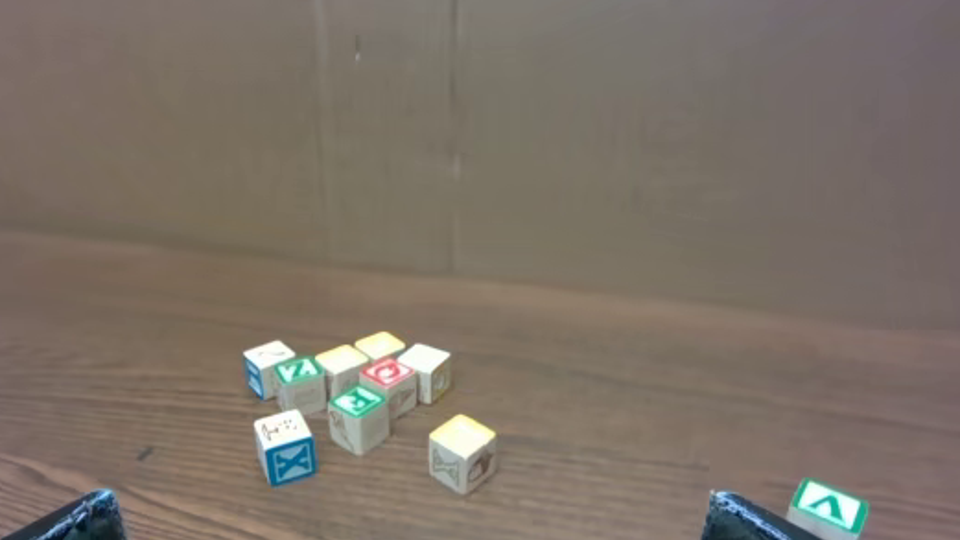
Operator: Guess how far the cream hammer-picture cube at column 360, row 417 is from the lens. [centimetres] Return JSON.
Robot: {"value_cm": 37.7}
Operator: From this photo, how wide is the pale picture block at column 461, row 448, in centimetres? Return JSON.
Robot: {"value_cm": 4.0}
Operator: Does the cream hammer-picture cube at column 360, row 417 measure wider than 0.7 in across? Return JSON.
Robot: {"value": true}
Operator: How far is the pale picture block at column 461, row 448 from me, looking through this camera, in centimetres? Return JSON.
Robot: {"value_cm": 34.6}
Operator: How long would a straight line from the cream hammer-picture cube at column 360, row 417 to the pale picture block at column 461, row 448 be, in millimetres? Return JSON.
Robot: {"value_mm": 70}
